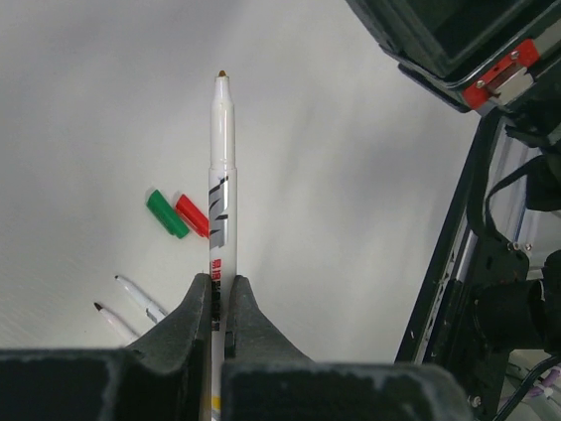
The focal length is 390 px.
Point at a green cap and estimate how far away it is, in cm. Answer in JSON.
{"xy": [158, 205], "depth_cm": 29.8}
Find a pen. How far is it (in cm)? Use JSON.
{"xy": [221, 175], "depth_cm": 12.6}
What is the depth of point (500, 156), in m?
0.454
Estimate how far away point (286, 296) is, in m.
0.326
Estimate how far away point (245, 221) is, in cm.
33.1
